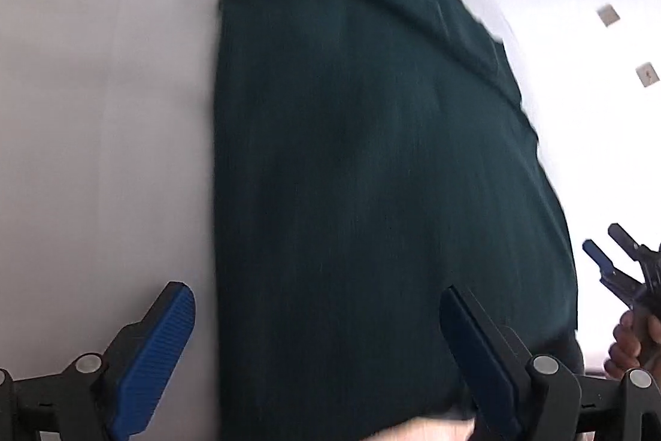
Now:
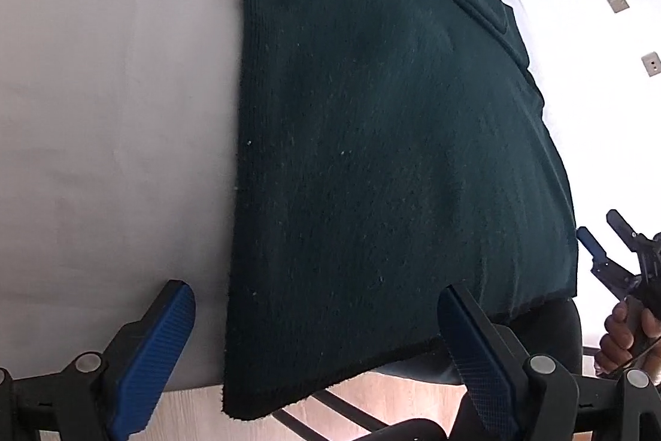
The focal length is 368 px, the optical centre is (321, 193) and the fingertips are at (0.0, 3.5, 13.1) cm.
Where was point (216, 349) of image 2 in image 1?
[212, 416]
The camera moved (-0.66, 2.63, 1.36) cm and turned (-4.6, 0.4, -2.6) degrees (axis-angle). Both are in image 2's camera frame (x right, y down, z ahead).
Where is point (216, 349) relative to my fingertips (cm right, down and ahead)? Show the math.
Match in image 1: (212, 416)
Lens distortion: too large to triangulate
Depth by eye ≈ 12.0 cm
Right of the camera ≈ -3.8 cm
Down from the camera ≈ 5.6 cm
From the fingertips = (right, down, depth) − fingertips = (-3.8, 5.6, 12.0) − (0.0, 3.5, 13.1) = (-3.8, 2.1, -1.1) cm
If I closed now, would that point be between the fingertips? maybe
